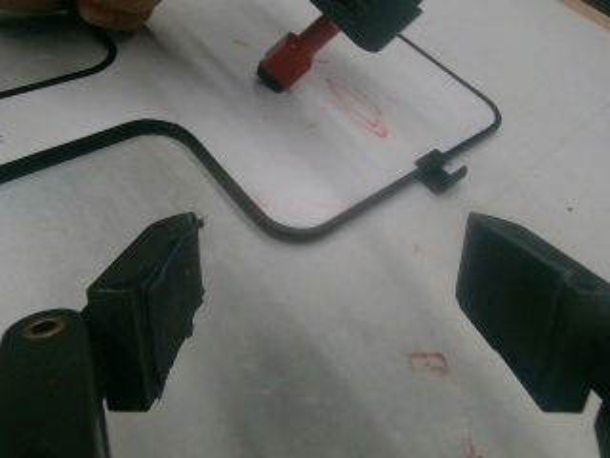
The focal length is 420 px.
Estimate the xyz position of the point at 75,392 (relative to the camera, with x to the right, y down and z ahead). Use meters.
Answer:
(-0.029, 0.021, 0.052)

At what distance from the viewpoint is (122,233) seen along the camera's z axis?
0.142 meters

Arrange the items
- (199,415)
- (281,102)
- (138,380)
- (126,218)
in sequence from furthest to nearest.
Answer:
(281,102)
(126,218)
(199,415)
(138,380)

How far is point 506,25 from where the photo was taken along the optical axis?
1.004ft

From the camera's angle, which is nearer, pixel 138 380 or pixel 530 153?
pixel 138 380

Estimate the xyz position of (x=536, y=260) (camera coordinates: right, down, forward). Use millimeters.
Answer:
(42, 6, 76)

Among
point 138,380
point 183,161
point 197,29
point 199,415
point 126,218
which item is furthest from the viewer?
point 197,29

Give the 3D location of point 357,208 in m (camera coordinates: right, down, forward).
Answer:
(0.021, -0.008, 0.166)

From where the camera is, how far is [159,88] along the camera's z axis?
0.183 m

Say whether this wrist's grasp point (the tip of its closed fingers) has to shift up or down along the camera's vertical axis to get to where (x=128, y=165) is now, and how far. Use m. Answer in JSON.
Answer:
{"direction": "up", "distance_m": 0.031}

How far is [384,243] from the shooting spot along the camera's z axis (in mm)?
164

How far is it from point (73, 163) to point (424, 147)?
15.1cm

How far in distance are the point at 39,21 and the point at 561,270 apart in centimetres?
24.2

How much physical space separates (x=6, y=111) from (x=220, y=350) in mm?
126

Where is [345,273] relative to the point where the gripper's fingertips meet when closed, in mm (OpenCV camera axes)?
(8, 10, 40)

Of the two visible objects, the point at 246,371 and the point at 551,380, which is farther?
the point at 246,371

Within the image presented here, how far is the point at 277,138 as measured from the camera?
180 mm

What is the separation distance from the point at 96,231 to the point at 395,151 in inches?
5.09

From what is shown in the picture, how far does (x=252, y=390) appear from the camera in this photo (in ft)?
0.401

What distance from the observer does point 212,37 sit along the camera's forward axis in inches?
8.45

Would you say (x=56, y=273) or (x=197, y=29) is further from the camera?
(x=197, y=29)

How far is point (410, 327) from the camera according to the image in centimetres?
14.5

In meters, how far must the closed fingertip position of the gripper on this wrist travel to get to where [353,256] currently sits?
0.047

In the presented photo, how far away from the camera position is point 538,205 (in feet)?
0.649

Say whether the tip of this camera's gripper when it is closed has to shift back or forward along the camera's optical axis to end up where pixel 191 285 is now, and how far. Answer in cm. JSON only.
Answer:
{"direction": "back", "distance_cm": 2.2}

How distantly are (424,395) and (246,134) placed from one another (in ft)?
0.399

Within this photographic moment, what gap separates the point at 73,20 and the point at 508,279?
9.05 inches
